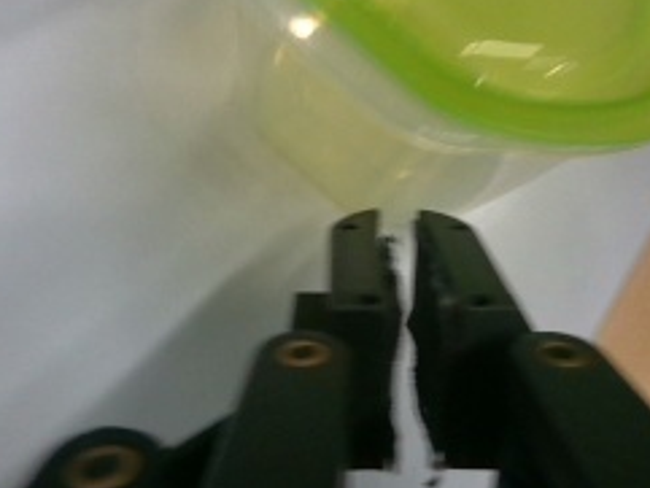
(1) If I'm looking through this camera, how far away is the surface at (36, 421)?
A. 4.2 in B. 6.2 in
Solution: A
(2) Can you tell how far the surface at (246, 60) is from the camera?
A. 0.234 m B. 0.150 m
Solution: B
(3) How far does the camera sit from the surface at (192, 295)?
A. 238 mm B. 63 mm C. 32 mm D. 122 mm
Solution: D
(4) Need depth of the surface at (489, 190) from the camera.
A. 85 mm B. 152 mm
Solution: B
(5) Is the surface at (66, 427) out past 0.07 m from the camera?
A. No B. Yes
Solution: B
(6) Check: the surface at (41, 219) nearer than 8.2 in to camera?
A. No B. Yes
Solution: B
